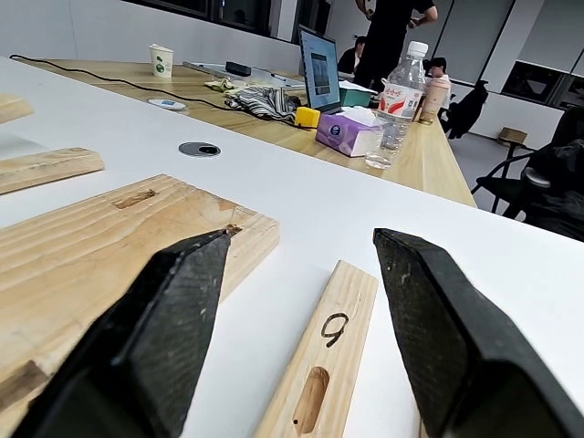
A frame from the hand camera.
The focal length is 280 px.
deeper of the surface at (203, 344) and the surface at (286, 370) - The surface at (286, 370)
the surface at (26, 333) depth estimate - 12.6 cm
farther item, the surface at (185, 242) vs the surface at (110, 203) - The surface at (110, 203)
